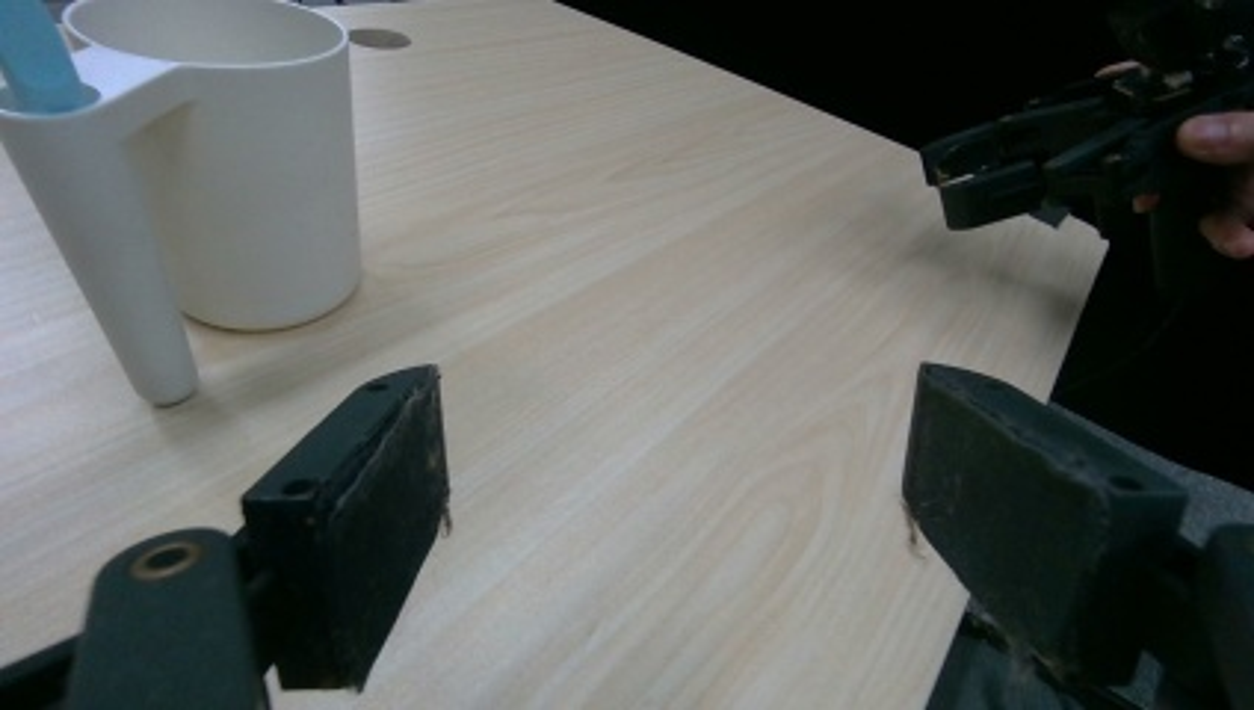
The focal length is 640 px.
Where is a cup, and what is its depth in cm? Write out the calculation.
Pixel: (235, 164)
Edge pixels: (56, 241), (349, 80)
Apparent size = sqrt((349 - 56)^2 + (241 - 80)^2) = 334 px
Real size ≈ 9.2 cm
Depth = focal length * real size / apparent size = 640 * 9.2 / 334 = 17.6 cm
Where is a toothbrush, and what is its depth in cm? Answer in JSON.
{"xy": [36, 69], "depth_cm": 13.4}
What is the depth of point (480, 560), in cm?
18.4
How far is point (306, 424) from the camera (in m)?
0.21
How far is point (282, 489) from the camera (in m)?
0.07
